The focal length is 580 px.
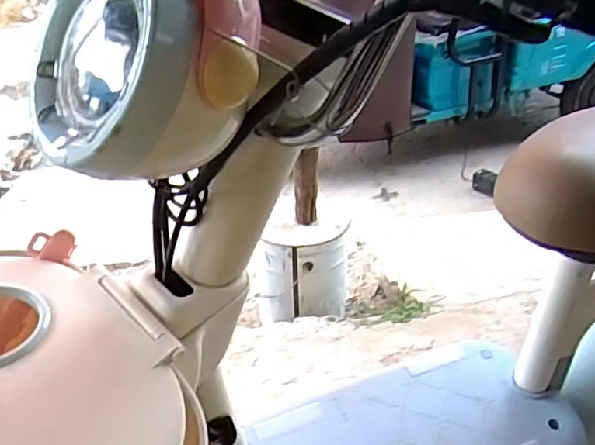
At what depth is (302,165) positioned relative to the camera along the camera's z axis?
1.561 m

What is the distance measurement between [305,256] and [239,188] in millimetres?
1119

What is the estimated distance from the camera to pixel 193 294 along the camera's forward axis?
471 millimetres

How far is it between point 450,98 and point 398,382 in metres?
1.985

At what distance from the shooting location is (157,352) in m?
0.427

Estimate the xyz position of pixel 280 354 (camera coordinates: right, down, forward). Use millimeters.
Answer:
(-43, 325, 1426)

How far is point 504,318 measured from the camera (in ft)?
4.855

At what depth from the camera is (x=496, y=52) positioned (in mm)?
2516

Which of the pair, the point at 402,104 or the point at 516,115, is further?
the point at 516,115

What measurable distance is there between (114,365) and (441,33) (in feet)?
7.700

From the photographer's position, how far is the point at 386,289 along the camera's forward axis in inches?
71.38

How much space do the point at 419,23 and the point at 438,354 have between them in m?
1.938

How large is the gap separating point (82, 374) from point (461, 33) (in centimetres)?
243.6

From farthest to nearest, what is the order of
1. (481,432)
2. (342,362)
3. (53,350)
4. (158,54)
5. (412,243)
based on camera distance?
(412,243) > (342,362) > (481,432) > (53,350) > (158,54)

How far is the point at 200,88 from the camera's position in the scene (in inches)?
11.98

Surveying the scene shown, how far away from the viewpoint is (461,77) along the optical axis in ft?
8.422

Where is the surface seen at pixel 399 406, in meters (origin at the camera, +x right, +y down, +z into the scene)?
(0.148, 0.267, 0.839)

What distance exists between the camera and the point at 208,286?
0.478 meters

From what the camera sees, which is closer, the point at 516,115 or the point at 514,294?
the point at 514,294

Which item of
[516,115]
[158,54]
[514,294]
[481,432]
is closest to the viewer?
[158,54]

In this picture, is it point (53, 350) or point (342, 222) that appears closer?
point (53, 350)

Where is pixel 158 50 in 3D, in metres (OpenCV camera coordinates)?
(-0.069, -0.085, 0.287)

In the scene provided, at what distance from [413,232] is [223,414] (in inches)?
64.08
